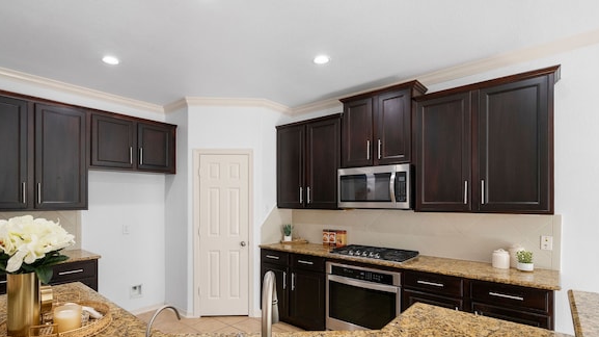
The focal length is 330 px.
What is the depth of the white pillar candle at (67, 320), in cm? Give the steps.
Opposite edges: (68, 303), (67, 331)
Physical size ≈ 11.0 cm
Size in pixels = √((68 − 67)² + (331 − 303)²) = 28 px
Distance = focal length × physical size ÷ size in pixels = 330 × 11.0 ÷ 28 = 129.6 cm
